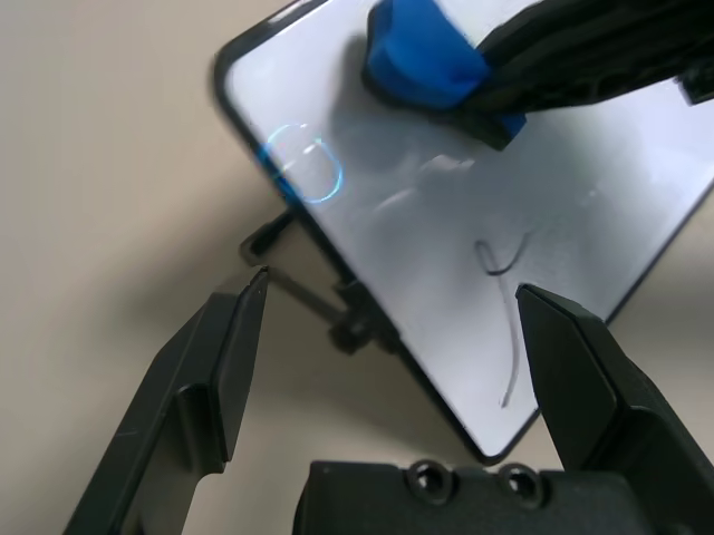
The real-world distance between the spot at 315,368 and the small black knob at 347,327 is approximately 84mm.
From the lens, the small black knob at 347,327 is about 157mm away.
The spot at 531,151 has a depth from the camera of 197mm.
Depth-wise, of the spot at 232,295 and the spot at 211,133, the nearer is the spot at 232,295.
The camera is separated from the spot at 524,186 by 197mm.
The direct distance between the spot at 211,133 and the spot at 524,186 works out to 191mm.
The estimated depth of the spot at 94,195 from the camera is 261mm.
